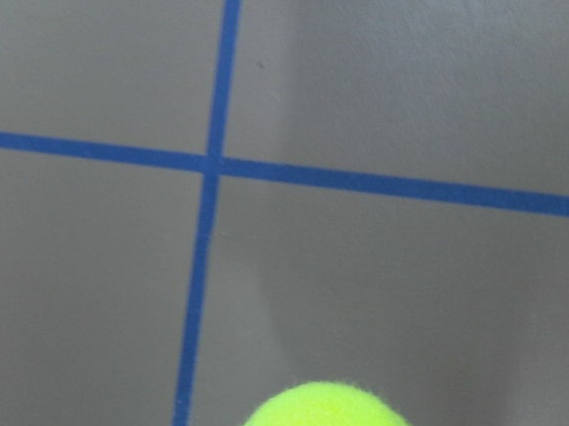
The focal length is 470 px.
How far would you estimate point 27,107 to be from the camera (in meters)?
0.291

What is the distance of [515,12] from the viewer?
0.233m

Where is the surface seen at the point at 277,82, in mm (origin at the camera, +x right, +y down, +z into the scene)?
(-4, -72, 259)

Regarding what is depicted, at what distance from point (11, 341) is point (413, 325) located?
0.244 m

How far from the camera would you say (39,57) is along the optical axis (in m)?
0.290

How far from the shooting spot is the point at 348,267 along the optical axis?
9.78 inches

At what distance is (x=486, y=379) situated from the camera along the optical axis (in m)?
0.233

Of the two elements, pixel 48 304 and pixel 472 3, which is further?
pixel 48 304

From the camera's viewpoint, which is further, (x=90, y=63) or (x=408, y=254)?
(x=90, y=63)

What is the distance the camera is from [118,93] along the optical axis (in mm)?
279

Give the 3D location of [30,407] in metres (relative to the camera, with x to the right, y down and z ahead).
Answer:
(-0.157, 0.120, 0.287)

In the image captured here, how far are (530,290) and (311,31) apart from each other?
17.6 cm

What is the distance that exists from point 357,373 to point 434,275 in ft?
0.216

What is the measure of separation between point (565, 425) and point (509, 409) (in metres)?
0.026

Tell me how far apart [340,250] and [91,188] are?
0.153 m

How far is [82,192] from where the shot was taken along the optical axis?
0.926 ft

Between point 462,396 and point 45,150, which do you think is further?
point 45,150

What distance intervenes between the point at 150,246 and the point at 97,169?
0.189 feet

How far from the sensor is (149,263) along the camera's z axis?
27.3 centimetres

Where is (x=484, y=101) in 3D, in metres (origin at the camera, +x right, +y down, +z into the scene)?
(0.101, -0.057, 0.236)

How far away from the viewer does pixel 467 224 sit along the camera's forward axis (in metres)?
0.236
